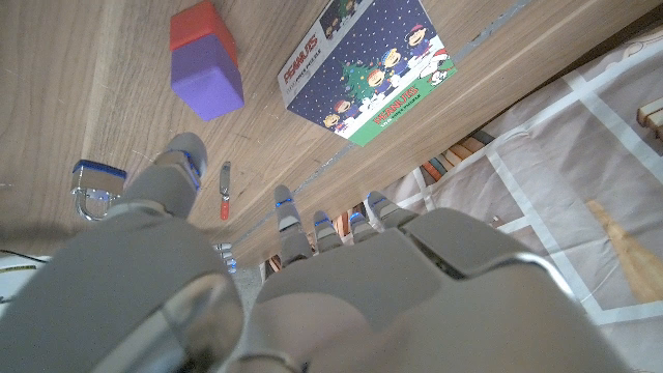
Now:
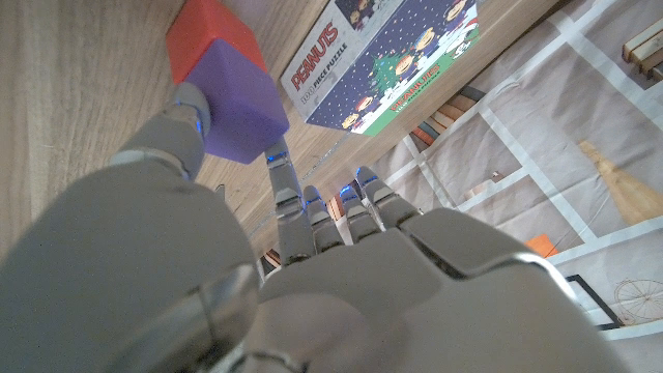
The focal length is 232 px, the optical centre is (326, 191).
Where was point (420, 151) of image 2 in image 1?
[426, 185]
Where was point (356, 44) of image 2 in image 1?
[326, 49]
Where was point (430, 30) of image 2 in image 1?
[394, 51]
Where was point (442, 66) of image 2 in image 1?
[422, 90]
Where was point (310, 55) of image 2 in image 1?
[298, 58]
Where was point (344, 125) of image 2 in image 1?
[326, 123]
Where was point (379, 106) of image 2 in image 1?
[360, 114]
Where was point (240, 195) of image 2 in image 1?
[245, 179]
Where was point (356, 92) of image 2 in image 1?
[332, 93]
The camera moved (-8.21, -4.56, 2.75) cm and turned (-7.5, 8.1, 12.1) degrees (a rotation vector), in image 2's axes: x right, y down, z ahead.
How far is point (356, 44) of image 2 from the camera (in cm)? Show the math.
Same point in image 1: (326, 49)
Lens distortion: small, but non-square pixels can throw off triangulation
Depth ≈ 17.4 cm
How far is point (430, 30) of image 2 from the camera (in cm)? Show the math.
Same point in image 1: (394, 51)
Lens distortion: small, but non-square pixels can throw off triangulation
Depth ≈ 19.4 cm
